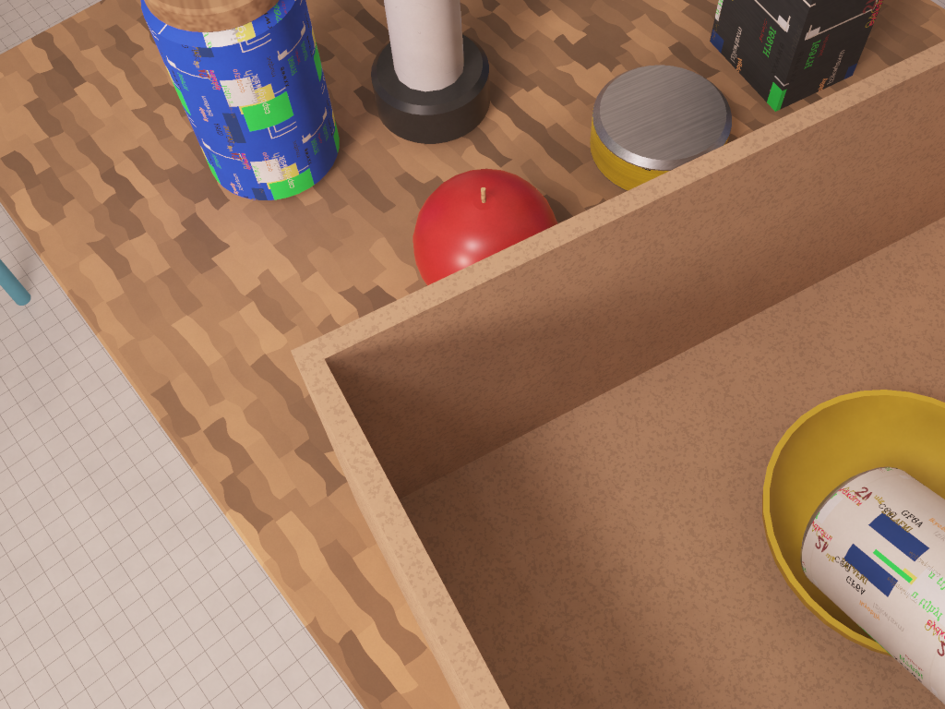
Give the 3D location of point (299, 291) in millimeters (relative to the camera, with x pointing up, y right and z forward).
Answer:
(38, -104, 583)

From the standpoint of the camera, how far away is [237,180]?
59.6 centimetres

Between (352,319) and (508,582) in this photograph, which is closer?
(508,582)

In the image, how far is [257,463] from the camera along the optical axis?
53.0 cm

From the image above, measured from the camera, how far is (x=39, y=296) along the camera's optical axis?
1728 mm

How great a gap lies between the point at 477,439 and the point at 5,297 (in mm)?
1495

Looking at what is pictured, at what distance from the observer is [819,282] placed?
1.856ft

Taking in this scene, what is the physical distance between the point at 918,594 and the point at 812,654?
0.327 ft

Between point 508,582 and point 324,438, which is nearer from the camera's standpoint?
point 508,582

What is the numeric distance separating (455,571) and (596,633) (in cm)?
7.7

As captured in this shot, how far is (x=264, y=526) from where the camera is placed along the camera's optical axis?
51.2 cm

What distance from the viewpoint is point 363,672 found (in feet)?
1.556

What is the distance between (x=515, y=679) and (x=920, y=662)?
182mm

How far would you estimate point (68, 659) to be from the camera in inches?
55.82

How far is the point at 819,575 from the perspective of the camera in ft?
1.404

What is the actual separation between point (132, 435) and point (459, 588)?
1230 millimetres

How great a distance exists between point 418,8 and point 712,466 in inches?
11.97

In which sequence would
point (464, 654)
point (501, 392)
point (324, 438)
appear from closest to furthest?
point (464, 654)
point (501, 392)
point (324, 438)

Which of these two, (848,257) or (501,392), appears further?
(848,257)

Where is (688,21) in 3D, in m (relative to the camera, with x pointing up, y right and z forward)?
(0.233, 0.151, 0.676)

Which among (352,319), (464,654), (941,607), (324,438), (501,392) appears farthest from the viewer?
(352,319)

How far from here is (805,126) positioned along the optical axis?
1.339 feet

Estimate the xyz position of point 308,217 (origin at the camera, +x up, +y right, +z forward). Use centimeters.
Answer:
(8.6, -10.3, 60.9)
